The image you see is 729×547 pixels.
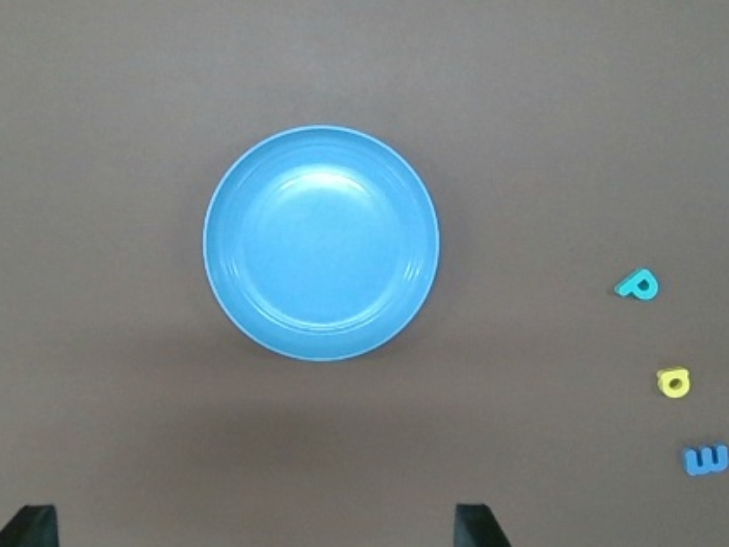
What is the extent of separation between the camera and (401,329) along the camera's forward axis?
0.600 m

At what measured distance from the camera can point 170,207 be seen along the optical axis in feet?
1.877

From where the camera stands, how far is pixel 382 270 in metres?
0.584

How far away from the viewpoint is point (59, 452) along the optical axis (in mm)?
592

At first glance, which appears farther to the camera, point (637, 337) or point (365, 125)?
point (637, 337)

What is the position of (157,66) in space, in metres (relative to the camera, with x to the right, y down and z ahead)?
(-0.177, -0.176, 0.556)

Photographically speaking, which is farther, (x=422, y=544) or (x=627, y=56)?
(x=422, y=544)

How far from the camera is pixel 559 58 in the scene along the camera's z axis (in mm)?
579

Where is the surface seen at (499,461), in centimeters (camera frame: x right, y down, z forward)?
(12.0, 16.9, 62.1)

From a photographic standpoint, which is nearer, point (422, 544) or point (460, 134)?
point (460, 134)

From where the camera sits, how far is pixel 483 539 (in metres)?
0.134

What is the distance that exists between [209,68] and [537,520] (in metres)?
0.497

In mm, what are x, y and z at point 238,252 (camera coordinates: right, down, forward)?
(-109, -18, 571)

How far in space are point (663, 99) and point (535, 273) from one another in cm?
18.0

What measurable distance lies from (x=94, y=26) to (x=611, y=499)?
0.618 m

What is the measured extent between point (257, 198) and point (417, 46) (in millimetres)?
186

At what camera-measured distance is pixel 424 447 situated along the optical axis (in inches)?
24.19

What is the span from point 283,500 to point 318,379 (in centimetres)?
11.9

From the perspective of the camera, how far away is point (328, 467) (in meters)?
0.611

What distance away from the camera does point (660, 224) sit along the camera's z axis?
0.603m

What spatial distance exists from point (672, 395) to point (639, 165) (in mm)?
205
